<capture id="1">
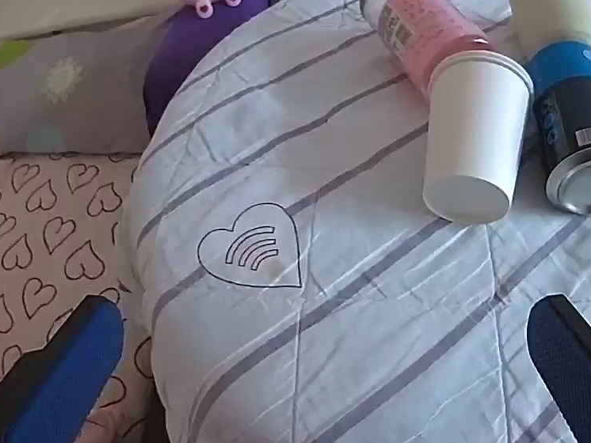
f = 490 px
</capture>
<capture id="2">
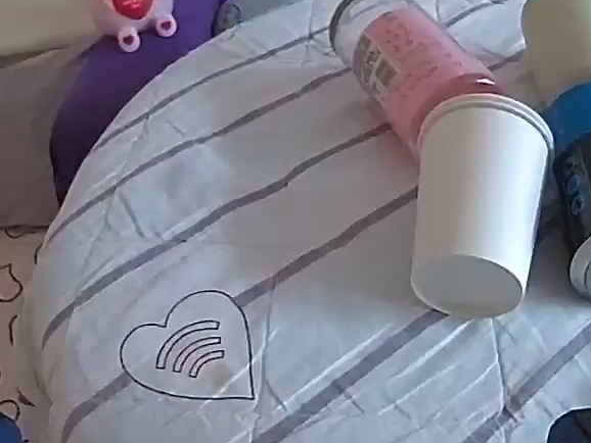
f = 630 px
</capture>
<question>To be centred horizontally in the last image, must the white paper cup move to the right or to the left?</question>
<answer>left</answer>
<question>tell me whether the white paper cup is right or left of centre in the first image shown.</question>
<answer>right</answer>
